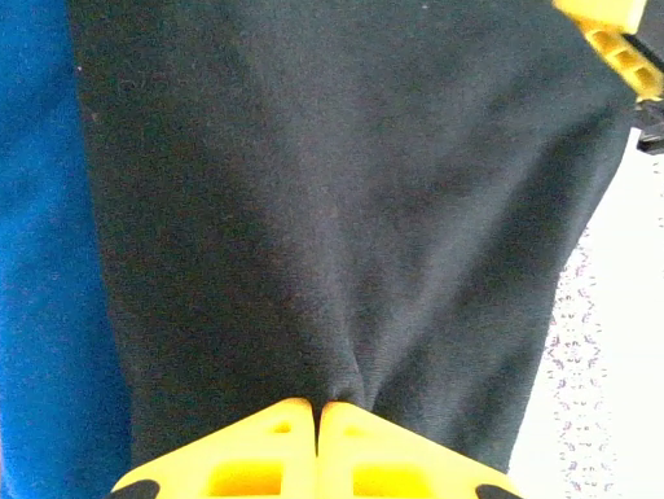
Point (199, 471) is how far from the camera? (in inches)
Approx. 2.7 inches.
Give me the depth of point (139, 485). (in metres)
Approx. 0.062 metres.
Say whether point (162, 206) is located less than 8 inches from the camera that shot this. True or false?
True.
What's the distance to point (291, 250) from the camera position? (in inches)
Approx. 5.4 inches.
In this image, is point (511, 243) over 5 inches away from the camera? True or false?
True.
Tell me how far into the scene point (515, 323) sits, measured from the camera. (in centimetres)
Approx. 22.8 centimetres.
